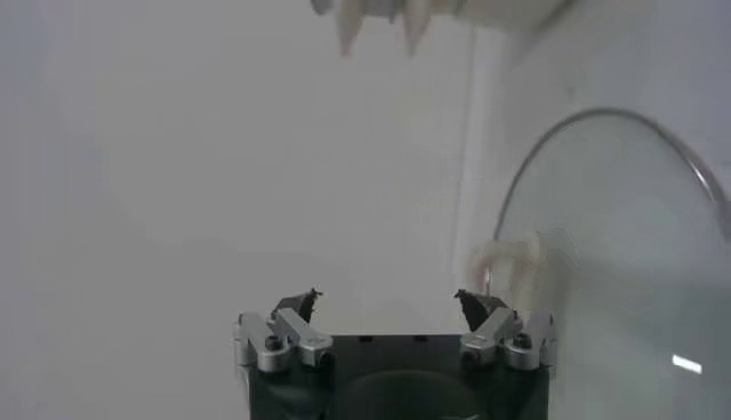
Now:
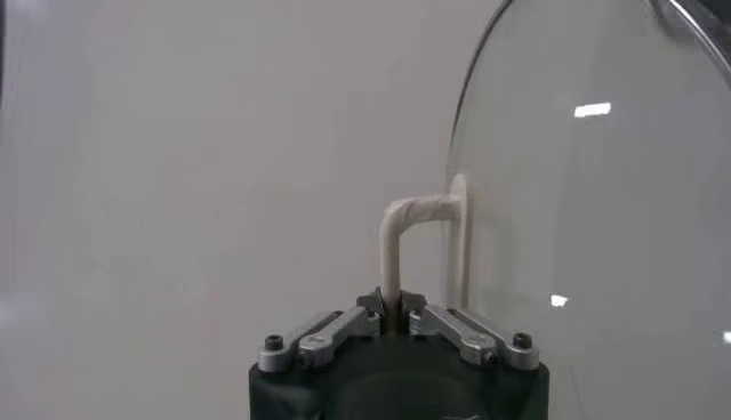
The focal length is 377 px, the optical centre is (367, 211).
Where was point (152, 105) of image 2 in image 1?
out of view
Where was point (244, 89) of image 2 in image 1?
out of view
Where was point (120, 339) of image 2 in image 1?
out of view
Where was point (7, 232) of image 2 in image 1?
out of view
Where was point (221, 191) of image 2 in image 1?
out of view
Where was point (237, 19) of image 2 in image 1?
out of view
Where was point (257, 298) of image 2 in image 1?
out of view
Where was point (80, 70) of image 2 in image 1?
out of view
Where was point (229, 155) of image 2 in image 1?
out of view
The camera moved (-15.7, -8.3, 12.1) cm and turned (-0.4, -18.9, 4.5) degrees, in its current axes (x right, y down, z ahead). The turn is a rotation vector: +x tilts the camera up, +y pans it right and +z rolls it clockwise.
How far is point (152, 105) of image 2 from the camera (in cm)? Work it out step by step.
In image 1: out of view, so can't triangulate
Estimated depth ~ 55.4 cm
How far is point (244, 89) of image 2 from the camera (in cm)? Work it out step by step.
In image 1: out of view, so can't triangulate
Estimated depth ~ 52.1 cm
